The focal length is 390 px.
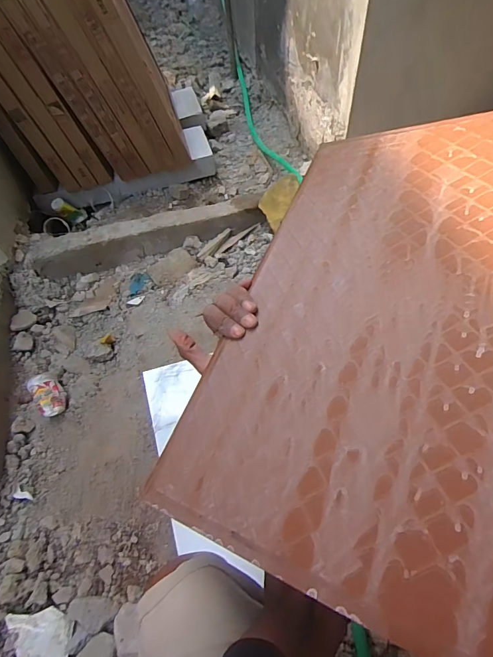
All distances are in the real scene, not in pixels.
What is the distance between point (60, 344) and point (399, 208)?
0.859 m

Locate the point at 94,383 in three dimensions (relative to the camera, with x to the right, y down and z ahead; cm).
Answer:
(-35.9, 13.1, 90.9)

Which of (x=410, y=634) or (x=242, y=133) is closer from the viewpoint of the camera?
(x=410, y=634)

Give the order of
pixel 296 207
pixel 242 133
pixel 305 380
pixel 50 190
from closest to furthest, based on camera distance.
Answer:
pixel 305 380 → pixel 296 207 → pixel 50 190 → pixel 242 133

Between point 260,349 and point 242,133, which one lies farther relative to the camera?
point 242,133

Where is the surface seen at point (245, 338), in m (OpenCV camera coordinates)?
(-0.001, 0.011, 0.394)

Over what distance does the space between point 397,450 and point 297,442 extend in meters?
0.074

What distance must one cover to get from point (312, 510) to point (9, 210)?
43.82 inches

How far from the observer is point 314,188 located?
0.479 m

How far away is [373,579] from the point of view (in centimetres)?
23.3

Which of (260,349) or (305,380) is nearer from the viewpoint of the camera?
(305,380)

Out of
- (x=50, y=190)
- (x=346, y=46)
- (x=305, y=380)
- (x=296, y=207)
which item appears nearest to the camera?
(x=305, y=380)

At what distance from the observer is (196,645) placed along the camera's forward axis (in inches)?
12.85

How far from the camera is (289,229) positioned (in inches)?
18.00

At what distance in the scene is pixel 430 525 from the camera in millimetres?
237

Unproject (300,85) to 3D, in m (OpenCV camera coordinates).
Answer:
(0.165, -0.735, 1.182)

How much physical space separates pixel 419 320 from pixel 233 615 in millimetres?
304

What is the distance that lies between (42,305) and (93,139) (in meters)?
0.494

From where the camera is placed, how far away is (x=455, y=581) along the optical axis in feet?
0.710

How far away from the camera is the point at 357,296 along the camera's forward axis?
1.192 feet

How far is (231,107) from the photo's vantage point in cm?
157.6

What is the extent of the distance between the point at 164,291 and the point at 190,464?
2.469 feet

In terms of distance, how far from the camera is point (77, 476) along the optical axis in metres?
0.787
